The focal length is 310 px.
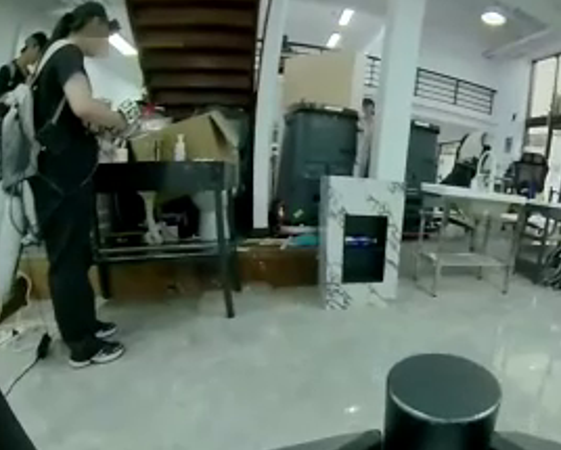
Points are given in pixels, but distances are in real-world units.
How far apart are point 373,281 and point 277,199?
1093 mm

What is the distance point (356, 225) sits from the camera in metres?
1.871

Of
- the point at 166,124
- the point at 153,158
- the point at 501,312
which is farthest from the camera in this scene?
the point at 166,124

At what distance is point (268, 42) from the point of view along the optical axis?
253.0 centimetres

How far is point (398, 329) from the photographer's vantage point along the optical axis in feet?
5.288

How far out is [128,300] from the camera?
2.223m

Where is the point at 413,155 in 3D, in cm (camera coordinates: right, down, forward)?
(106.5, -61.8, 252.3)

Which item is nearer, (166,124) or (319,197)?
(319,197)

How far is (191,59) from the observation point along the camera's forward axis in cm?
358.5

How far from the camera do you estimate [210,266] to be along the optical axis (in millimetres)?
2427

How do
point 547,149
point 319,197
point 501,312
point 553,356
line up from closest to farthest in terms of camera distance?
point 553,356, point 501,312, point 319,197, point 547,149

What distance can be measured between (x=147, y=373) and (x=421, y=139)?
2509 millimetres

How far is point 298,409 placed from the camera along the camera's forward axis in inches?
42.81

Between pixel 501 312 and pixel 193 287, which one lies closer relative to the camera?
pixel 501 312

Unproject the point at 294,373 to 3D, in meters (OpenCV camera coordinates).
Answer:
(0.026, 0.630, 1.309)

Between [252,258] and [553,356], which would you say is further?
[252,258]

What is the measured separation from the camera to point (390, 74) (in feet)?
7.012

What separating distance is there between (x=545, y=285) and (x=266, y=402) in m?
2.592

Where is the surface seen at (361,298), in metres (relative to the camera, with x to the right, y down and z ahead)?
(0.486, 0.458, 1.929)

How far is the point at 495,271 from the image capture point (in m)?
2.584

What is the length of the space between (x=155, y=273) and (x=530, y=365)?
7.775ft

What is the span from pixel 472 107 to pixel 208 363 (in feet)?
24.831

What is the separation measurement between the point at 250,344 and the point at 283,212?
1183 mm
